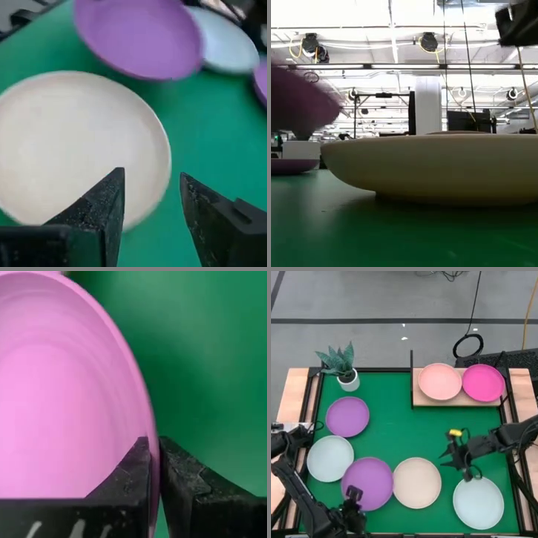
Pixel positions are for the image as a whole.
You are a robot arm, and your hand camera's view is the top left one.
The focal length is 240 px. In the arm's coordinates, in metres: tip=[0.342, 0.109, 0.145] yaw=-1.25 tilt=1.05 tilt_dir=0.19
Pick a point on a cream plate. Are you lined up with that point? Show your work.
Cream plate: at (65, 141)
Where the gripper would land if lowered vertically: (100, 251)
Offset right in the picture: about -0.049 m
Offset up in the picture: about 0.112 m
Picture right, in the arm's axes = (cos(yaw), sin(yaw)) = (cos(-1.25), sin(-1.25)) = (0.315, -0.949)
Picture up, in the arm's axes = (-sin(yaw), cos(yaw)) = (0.949, 0.315)
Move = offset right * picture right + offset up * picture up = -0.049 * (0.315, -0.949) + 0.112 * (0.949, 0.315) = (0.091, 0.082) m
New position = tip + move = (0.342, 0.109) + (0.091, 0.082) = (0.433, 0.191) m
Length of the move = sqrt(0.091^2 + 0.082^2) = 0.122 m
Lined up (within 0.02 m)? 0.122 >= 0.02, so no
